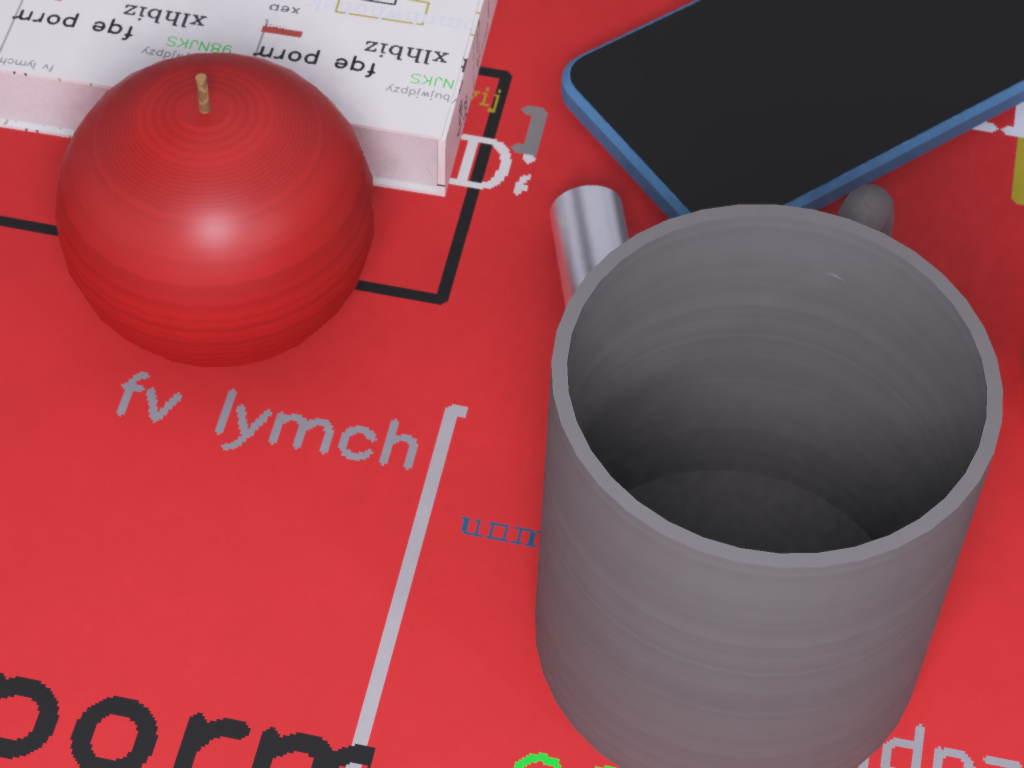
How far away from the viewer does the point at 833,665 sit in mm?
453

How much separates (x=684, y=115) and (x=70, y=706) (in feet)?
0.725

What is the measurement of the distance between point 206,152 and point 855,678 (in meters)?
0.182

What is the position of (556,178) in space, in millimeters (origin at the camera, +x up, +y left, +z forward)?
(53, -11, 601)

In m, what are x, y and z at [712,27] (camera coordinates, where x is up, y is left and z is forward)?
(0.095, -0.054, 0.623)

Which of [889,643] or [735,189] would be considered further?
[735,189]

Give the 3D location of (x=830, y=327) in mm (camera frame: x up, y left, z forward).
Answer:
(12, -67, 493)

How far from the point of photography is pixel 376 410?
1.824ft

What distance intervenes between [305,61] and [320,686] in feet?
0.557

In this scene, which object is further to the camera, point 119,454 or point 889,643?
point 119,454

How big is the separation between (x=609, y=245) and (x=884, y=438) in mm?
94

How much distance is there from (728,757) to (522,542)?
3.15 inches

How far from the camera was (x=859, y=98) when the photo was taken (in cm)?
60.9

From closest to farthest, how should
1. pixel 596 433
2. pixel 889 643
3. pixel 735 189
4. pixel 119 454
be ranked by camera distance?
pixel 889 643, pixel 596 433, pixel 119 454, pixel 735 189

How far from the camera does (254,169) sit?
1.687ft

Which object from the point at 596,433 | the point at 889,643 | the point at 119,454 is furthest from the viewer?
the point at 119,454

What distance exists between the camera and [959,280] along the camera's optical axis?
584 millimetres

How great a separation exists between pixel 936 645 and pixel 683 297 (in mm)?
103

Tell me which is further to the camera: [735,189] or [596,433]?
[735,189]

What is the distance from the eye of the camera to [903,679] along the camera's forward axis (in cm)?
48.3

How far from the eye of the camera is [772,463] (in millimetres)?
538

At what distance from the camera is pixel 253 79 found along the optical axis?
52.8 centimetres

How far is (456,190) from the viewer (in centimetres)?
59.8
